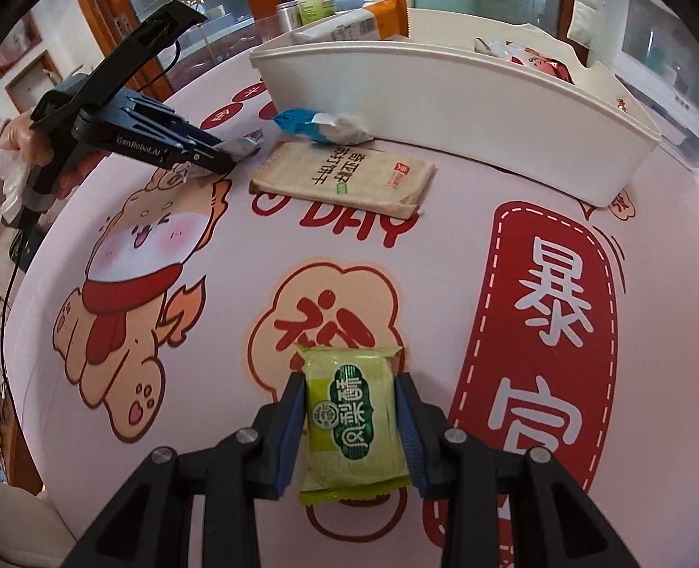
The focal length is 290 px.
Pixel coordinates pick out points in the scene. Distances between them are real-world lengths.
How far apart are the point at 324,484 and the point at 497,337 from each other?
10.2cm

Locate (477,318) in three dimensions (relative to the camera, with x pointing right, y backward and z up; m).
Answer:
(0.063, -0.134, -0.016)

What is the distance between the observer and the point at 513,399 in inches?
4.38

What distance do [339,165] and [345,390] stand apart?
0.464 ft

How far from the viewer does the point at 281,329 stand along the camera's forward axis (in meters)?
0.145

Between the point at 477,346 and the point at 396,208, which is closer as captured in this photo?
the point at 477,346

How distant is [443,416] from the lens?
82mm

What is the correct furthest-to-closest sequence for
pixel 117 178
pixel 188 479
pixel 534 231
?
pixel 117 178
pixel 534 231
pixel 188 479

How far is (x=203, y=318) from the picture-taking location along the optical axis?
6.09 inches

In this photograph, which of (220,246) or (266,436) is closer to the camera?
(266,436)

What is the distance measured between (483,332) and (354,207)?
0.102 metres

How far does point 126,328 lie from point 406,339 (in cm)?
18.7

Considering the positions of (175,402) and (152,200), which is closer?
(175,402)

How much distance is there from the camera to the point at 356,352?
11.4 cm

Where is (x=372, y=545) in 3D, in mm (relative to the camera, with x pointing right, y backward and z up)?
(10, -88, -113)

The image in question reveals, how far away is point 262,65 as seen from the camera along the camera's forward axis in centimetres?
17.2

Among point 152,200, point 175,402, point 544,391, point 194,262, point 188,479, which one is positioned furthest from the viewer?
point 152,200

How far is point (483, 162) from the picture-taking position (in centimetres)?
18.5

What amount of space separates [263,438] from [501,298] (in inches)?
5.03

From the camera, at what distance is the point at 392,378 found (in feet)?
0.350

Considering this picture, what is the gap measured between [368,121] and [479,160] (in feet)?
0.288

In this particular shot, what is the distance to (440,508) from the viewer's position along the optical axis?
9.3 centimetres

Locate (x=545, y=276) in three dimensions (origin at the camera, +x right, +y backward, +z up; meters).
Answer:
(0.111, -0.138, 0.006)
